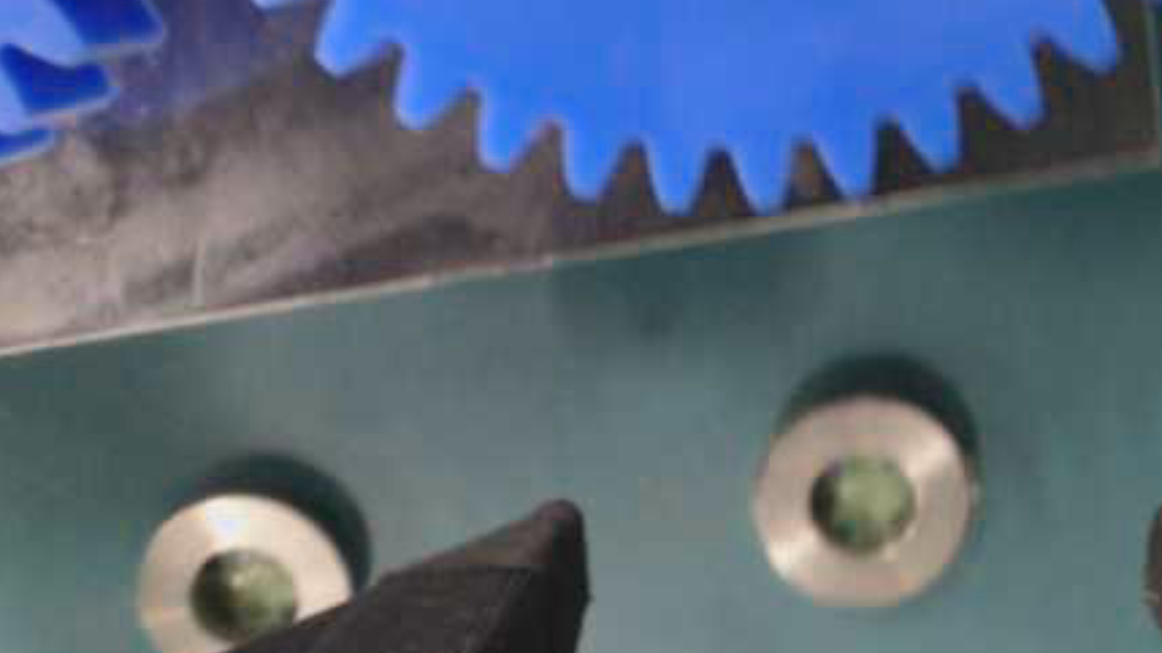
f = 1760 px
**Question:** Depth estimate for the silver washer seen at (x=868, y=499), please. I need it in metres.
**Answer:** Approximately 0.205 metres.

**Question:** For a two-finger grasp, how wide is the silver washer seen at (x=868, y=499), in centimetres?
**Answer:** Approximately 2.5 centimetres.

